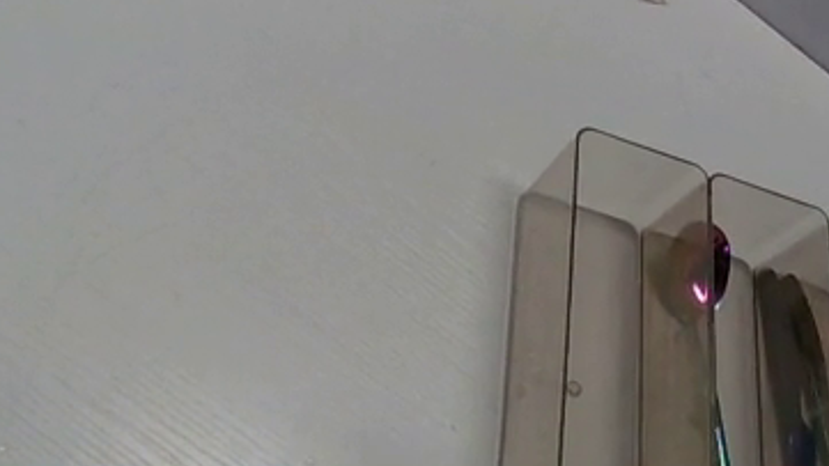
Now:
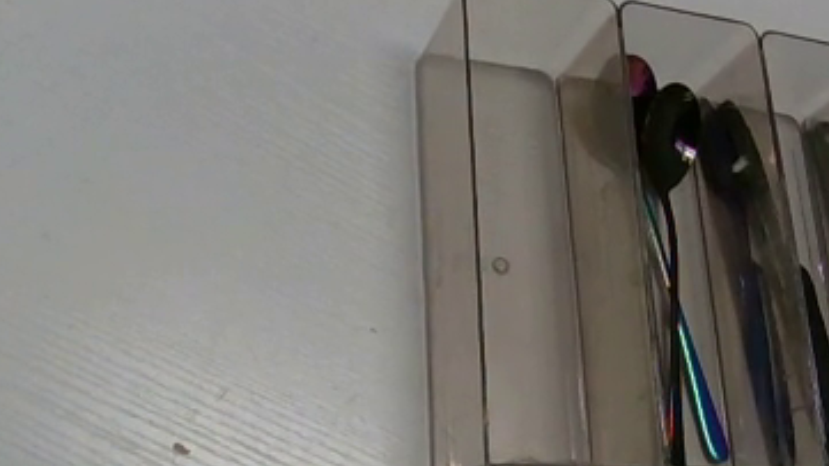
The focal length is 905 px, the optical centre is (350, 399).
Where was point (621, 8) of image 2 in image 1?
[711, 178]
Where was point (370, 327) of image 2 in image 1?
[451, 424]
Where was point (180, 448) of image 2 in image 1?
out of view
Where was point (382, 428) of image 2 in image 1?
out of view
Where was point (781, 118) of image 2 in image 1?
out of view
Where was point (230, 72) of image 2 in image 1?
[357, 180]
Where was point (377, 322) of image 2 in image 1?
[458, 421]
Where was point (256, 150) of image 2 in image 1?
[370, 251]
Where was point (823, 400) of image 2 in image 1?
out of view
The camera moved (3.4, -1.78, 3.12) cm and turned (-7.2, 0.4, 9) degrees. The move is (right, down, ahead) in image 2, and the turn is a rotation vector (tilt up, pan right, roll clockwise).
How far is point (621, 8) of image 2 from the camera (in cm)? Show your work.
Same point in image 1: (711, 178)
Lens distortion: small
With the camera's turn undone = (711, 178) rotated by (7.2, -0.4, -9) degrees = (670, -2)
Shift in x = 670 − 621 = 49 px
Pixels from centre = 670 − 350 = 320 px
Depth = (focal length × move right − pixels from centre × move ahead) ÷ shift = (905 × 3.4 − 320 × 3.12) ÷ 49 = (3077 − 998.4) ÷ 49 = 2078.6 ÷ 49 = 42.4 cm
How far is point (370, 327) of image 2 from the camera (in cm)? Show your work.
Same point in image 1: (451, 424)
Lens distortion: small
With the camera's turn undone = (451, 424) rotated by (7.2, -0.4, -9) degrees = (439, 295)
Shift in x = 439 − 370 = 69 px
Pixels from centre = 439 − 350 = 89 px
Depth = (focal length × move right − pixels from centre × move ahead) ÷ shift = (905 × 3.4 − 89 × 3.12) ÷ 69 = (3077 − 277.68) ÷ 69 = 2799.32 ÷ 69 = 40.6 cm
